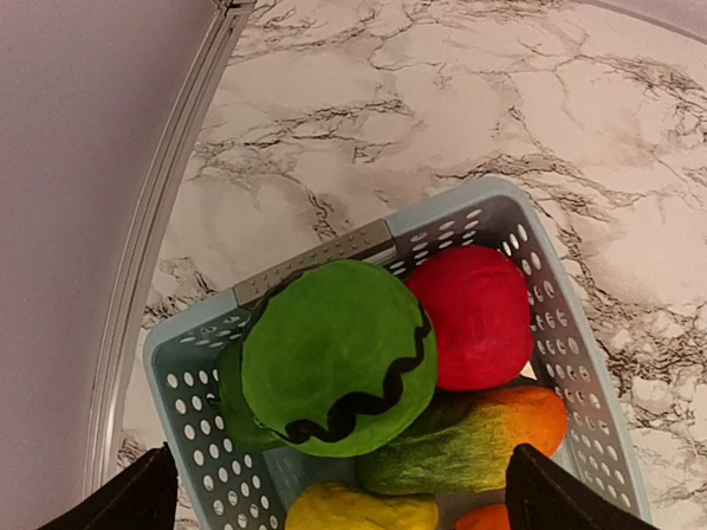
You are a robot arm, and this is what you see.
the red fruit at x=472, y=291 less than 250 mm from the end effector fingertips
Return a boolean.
true
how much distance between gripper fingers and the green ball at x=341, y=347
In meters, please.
0.043 m
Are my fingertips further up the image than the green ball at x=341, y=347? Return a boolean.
false
